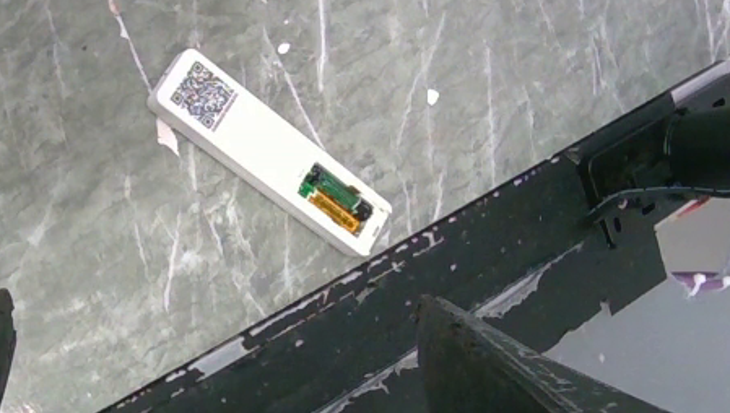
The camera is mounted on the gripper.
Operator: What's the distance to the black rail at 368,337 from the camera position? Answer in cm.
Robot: It's roughly 42.2 cm from the lens.
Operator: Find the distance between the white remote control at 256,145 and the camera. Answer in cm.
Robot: I'd estimate 36.5 cm.
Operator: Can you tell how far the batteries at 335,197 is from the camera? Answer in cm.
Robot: Around 39.2 cm.
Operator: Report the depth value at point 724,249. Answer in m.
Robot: I'd say 0.609 m.
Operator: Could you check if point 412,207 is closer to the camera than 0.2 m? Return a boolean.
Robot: false
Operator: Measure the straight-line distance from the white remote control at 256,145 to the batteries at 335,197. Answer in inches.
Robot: Just about 2.2 in.
